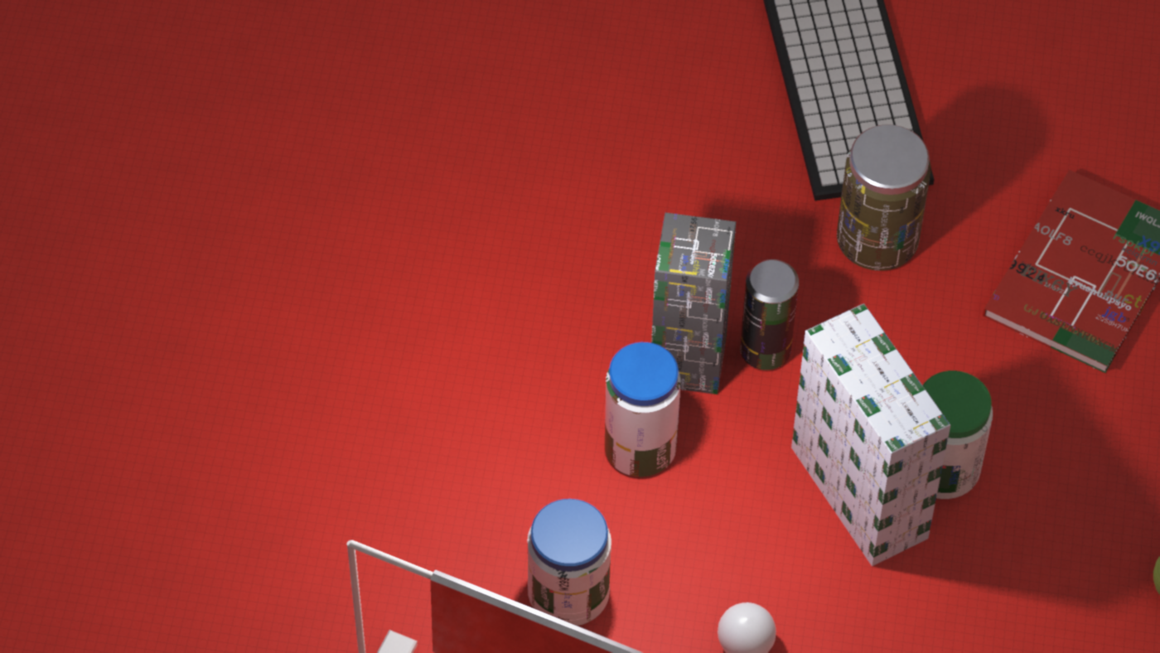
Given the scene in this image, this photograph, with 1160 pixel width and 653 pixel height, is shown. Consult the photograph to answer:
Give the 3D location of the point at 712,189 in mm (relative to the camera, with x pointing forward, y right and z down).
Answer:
(3497, 141, -147)

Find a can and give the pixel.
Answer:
(769, 314)

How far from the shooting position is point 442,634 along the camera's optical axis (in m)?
2.936

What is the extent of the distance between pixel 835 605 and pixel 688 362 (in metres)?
0.292

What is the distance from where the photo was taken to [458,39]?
11.825 feet

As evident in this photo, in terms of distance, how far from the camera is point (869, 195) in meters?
3.331

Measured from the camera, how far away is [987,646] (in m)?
3.200

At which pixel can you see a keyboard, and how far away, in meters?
(838, 79), 3.557 meters

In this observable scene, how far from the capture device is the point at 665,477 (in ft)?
10.832

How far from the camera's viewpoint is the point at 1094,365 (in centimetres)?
337.6

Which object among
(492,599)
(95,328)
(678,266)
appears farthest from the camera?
(95,328)

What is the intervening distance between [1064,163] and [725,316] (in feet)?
1.565

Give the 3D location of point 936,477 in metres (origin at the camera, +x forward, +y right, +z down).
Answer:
(3.160, 0.345, 0.146)

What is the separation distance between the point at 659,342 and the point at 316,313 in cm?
37.5

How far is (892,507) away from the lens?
3162 mm

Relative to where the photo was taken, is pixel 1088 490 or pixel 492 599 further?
pixel 1088 490

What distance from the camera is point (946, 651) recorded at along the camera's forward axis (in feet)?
10.488

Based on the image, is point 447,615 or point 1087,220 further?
point 1087,220

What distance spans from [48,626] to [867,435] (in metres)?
0.822
